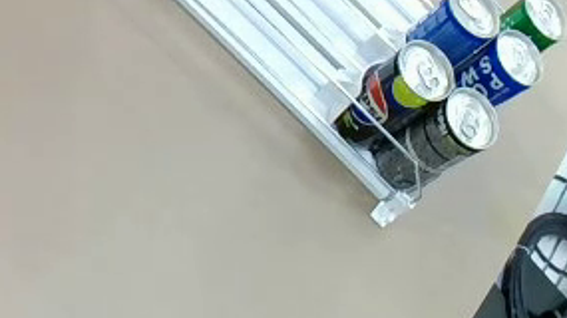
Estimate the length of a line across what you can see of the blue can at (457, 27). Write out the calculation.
True span ~ 4.7 cm
Edges: (438, 8), (479, 49)
Apparent span = sqrt((479 - 438)**2 + (49 - 8)**2) = 58 px
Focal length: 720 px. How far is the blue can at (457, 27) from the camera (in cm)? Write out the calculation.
Distance from the camera = focal length * true span / apparent span = 720 * 4.7 / 58 = 58.3 cm
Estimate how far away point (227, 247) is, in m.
0.576
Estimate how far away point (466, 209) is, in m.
0.668
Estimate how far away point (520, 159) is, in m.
0.714
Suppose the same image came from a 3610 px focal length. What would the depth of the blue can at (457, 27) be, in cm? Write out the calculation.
Distance from the camera = focal length * true span / apparent span = 3610 * 4.7 / 58 = 292.5 cm
